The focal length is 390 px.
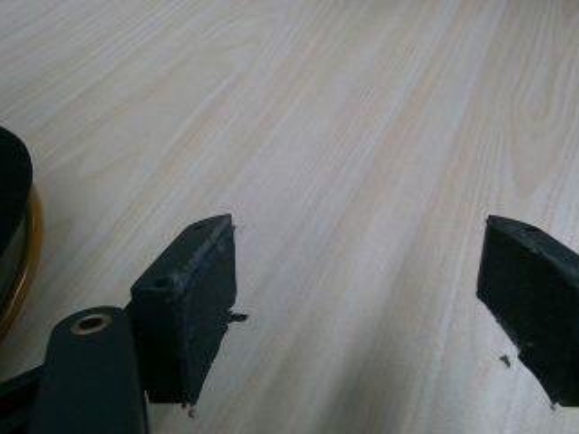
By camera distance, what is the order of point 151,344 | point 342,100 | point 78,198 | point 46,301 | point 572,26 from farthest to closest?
point 572,26 > point 342,100 > point 78,198 > point 46,301 > point 151,344

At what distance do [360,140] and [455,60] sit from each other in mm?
85

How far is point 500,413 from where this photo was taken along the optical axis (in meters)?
0.121

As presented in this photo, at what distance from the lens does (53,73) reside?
0.227m

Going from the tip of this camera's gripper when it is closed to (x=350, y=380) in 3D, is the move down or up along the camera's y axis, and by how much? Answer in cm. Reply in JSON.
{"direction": "down", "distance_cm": 4.8}

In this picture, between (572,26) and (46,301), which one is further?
(572,26)

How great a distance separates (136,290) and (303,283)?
0.284ft

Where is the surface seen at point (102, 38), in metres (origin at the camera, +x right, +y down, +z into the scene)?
(-0.111, -0.106, 0.243)

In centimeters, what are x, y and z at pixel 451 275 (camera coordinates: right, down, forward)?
(6.3, 2.3, 14.7)

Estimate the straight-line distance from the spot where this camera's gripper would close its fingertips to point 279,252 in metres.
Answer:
0.052

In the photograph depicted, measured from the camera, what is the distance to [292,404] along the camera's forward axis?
0.420 feet

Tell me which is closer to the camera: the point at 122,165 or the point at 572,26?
the point at 122,165

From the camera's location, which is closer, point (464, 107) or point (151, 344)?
point (151, 344)

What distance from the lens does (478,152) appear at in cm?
17.9

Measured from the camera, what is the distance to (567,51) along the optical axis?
0.710ft

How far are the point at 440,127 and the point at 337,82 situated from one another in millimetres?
61

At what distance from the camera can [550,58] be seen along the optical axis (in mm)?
214

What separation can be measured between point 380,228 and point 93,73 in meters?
0.180

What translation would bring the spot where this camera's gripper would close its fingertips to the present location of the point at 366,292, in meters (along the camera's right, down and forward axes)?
(0.009, 0.021, 0.034)

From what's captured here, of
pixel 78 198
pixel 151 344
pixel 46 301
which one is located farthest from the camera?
pixel 78 198

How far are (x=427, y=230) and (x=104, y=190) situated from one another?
142mm

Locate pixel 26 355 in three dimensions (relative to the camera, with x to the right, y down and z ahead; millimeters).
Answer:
(-91, 48, 143)

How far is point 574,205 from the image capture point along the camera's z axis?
6.31 inches

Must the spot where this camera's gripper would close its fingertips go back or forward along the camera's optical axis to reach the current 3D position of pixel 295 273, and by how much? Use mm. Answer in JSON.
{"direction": "forward", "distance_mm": 40}

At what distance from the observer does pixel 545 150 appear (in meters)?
0.177

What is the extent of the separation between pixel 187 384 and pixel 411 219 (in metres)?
0.116

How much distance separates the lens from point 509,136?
0.603ft
